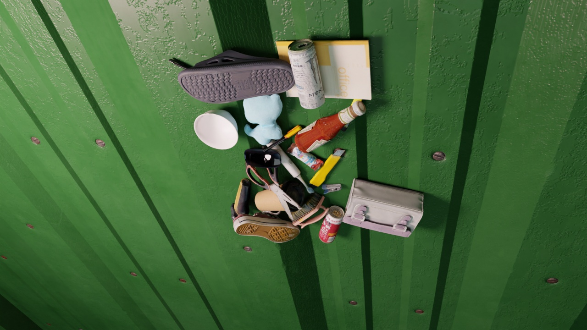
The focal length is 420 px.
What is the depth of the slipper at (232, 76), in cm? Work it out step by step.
Opposite edges: (179, 84), (290, 66)
True span across the line of sight: about 25.9 cm
Apparent span = sqrt((290 - 179)^2 + (84 - 66)^2) = 112 px
Distance from the camera = focal length * true span / apparent span = 420 * 25.9 / 112 = 97.1 cm
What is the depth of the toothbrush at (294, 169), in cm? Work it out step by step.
Opposite edges: (270, 142), (311, 193)
True span across the line of sight: about 18.5 cm
Apparent span = sqrt((311 - 270)^2 + (193 - 142)^2) = 65 px
Distance from the camera = focal length * true span / apparent span = 420 * 18.5 / 65 = 119.5 cm
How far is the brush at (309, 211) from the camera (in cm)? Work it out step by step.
Opposite edges: (294, 225), (324, 195)
True span across the line of sight: about 12.9 cm
Apparent span = sqrt((324 - 294)^2 + (225 - 195)^2) = 42 px
Distance from the camera = focal length * true span / apparent span = 420 * 12.9 / 42 = 129.0 cm
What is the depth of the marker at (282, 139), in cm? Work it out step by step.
Opposite edges: (264, 151), (300, 125)
True span across the line of sight: about 11.5 cm
Apparent span = sqrt((300 - 264)^2 + (151 - 125)^2) = 44 px
Distance from the camera = focal length * true span / apparent span = 420 * 11.5 / 44 = 109.8 cm
